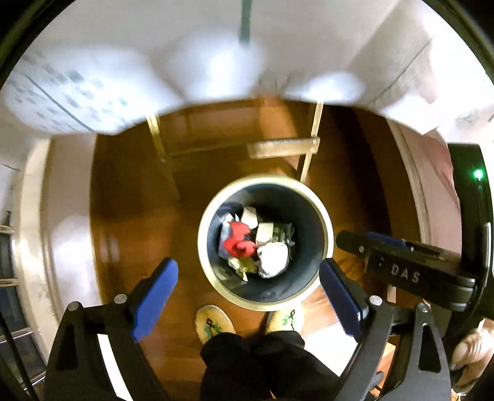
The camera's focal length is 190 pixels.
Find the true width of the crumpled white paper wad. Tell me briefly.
It's about 0.066 meters across.

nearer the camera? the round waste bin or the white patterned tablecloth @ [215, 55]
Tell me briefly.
The closer one is the white patterned tablecloth.

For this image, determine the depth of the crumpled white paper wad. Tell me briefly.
Maybe 0.394 meters.

